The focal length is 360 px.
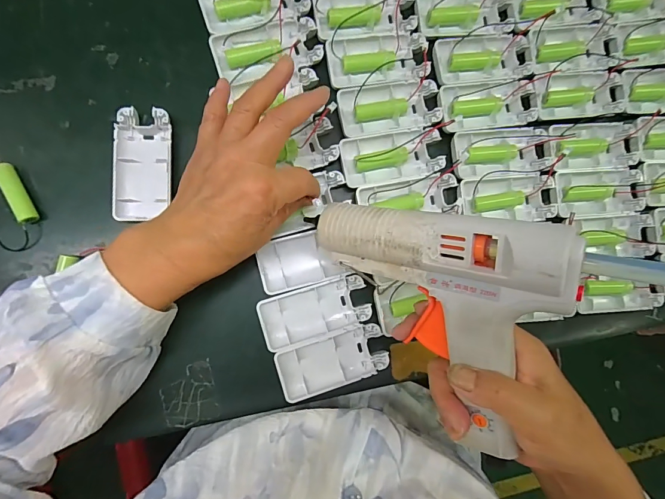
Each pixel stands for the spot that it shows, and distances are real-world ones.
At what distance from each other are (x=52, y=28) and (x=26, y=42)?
0.025m

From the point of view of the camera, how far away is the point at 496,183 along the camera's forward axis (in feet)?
1.150

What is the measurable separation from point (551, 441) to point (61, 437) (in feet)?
0.993

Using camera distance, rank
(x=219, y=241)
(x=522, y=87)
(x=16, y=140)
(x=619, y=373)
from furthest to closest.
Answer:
(x=619, y=373) → (x=522, y=87) → (x=16, y=140) → (x=219, y=241)

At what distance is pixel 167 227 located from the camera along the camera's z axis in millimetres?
247

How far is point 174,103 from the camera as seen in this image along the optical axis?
32.4cm

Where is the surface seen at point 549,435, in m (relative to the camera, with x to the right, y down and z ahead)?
(0.129, 0.110, 0.215)

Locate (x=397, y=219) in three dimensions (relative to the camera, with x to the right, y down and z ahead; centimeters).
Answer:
(4.3, -2.0, 24.3)

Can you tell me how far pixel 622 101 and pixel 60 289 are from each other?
1.652 ft

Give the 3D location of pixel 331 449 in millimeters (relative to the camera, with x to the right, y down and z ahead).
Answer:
(-1, 141, 256)

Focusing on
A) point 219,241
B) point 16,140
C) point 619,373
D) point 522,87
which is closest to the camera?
point 219,241

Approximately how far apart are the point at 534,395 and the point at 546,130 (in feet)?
0.822

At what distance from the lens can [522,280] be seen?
197 millimetres

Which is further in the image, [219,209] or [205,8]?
[205,8]

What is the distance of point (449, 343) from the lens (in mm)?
250

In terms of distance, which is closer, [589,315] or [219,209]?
[219,209]

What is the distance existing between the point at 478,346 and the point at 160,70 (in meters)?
0.345

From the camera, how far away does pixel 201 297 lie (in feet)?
1.043

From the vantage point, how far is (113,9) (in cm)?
31.9

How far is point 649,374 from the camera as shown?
113.1cm

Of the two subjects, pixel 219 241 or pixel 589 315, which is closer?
pixel 219 241

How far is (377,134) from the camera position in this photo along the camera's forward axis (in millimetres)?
330

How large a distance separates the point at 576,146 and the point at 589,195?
4.9 centimetres
